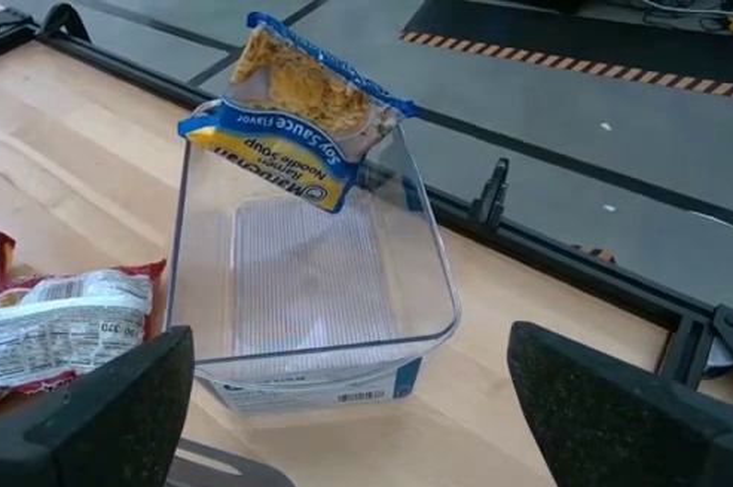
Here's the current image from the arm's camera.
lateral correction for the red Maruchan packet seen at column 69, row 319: Left
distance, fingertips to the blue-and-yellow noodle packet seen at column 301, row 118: 23.7 cm
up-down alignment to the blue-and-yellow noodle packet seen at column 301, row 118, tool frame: 3.6 cm up
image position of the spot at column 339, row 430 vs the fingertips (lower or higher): Lower
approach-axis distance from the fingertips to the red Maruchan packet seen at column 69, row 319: 20.1 cm
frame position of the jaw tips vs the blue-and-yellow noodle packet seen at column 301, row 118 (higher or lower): Lower
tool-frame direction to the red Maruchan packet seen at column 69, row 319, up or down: Down
